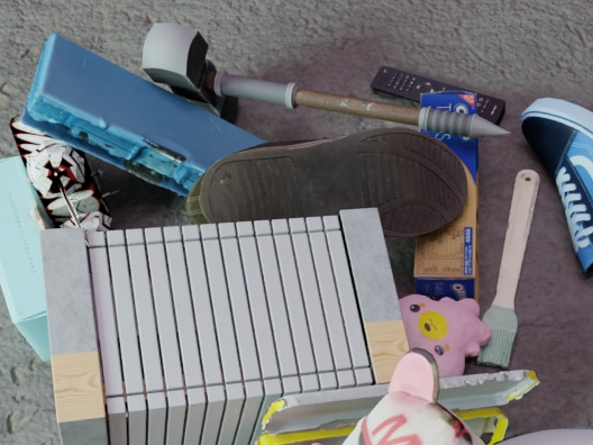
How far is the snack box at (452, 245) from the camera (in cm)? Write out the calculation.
Edge pixels: (447, 92), (447, 297)
Physical size across the view ≈ 18.9 cm
Size in the image = 297 - 92 = 205 px
Focal length ≈ 1030 px
Distance from the camera = focal length * physical size / size in the image = 1030 * 18.9 / 205 = 95.0 cm
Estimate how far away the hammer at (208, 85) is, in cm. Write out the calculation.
Edge pixels: (150, 29), (499, 136)
Physical size across the view ≈ 33.2 cm
Size in the image = sqrt((499 - 150)^2 + (136 - 29)^2) = 365 px
Distance from the camera = focal length * physical size / size in the image = 1030 * 33.2 / 365 = 93.7 cm
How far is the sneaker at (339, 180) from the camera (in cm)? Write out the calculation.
Edge pixels: (205, 171), (468, 191)
Physical size across the view ≈ 22.6 cm
Size in the image = sqrt((468 - 205)^2 + (191 - 171)^2) = 264 px
Distance from the camera = focal length * physical size / size in the image = 1030 * 22.6 / 264 = 88.2 cm
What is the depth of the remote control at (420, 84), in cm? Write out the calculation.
Edge pixels: (372, 78), (505, 110)
Physical size across the view ≈ 13.6 cm
Size in the image = sqrt((505 - 372)^2 + (110 - 78)^2) = 137 px
Distance from the camera = focal length * physical size / size in the image = 1030 * 13.6 / 137 = 102.2 cm
